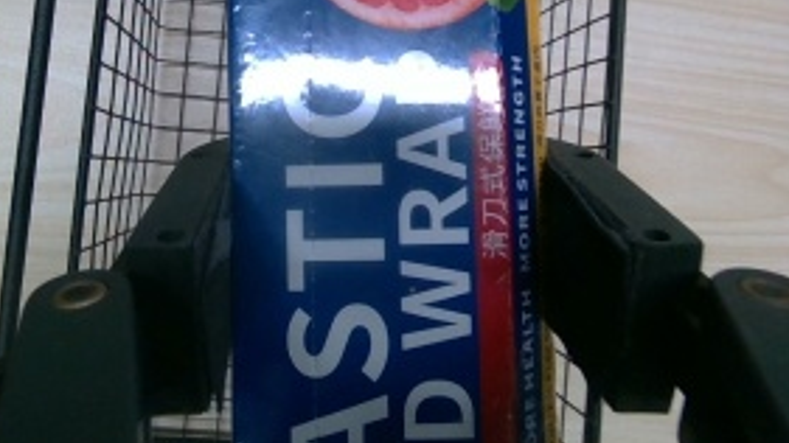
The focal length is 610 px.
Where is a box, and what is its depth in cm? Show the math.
Position in the image: (391, 379)
Endpoints: (234, 146), (537, 143)
Size in pixels = √((537 - 234)² + (146 - 143)²) = 303 px
Actual size ≈ 4.4 cm
Depth = focal length · actual size / size in pixels = 610 · 4.4 / 303 = 8.9 cm
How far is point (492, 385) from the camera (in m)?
0.08
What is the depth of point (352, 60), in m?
0.09
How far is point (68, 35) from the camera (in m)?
0.24
